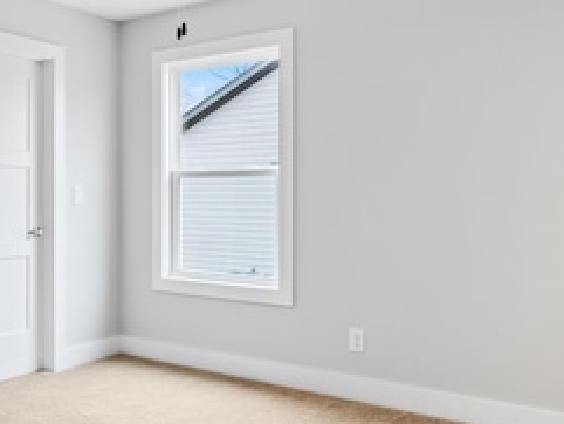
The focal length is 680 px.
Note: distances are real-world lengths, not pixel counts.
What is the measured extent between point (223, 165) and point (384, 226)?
1.17 m

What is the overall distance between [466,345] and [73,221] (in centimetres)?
249

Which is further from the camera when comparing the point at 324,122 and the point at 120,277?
the point at 120,277

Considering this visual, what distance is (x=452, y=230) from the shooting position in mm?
3798

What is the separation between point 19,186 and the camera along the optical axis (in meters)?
4.19

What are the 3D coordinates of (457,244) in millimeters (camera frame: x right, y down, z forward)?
(862, 166, 3789)

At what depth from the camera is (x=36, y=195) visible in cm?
432

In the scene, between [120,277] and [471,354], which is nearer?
[471,354]

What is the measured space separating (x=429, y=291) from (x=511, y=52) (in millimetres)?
1268

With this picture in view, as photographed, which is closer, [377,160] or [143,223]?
[377,160]

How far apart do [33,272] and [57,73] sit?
132cm

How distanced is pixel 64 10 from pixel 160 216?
1535 millimetres

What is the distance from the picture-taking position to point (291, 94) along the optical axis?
13.8ft

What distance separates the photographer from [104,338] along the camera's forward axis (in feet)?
15.5

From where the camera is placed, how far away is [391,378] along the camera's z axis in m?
3.97

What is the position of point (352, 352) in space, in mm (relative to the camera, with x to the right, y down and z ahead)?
(364, 797, 4069)

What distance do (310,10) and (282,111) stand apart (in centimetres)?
61

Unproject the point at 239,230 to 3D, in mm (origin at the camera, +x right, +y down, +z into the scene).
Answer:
(-300, 121, 4510)

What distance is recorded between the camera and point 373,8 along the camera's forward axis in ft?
13.0

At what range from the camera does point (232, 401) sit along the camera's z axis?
153 inches

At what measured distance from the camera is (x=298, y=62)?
4175 millimetres
